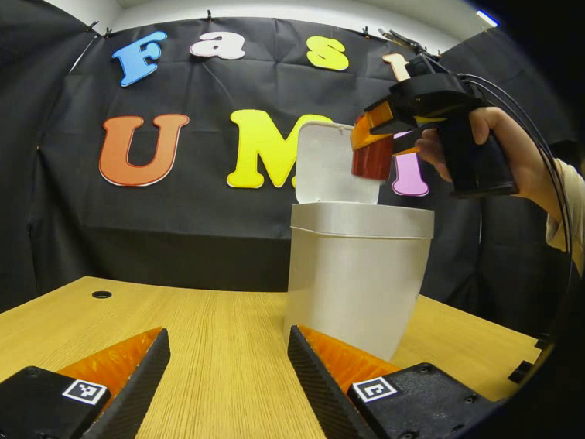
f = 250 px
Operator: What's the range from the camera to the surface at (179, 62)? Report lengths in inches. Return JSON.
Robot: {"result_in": 26}
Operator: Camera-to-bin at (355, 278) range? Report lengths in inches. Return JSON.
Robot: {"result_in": 11}
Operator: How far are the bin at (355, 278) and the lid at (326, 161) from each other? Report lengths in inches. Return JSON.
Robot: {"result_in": 10}
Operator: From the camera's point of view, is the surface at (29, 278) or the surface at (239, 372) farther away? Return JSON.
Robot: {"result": "surface at (29, 278)"}
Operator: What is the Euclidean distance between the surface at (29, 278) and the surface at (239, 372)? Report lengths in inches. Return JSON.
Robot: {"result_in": 30}
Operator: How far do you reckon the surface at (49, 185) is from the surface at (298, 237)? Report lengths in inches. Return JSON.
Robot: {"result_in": 30}
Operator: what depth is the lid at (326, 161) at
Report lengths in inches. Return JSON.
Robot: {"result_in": 18}
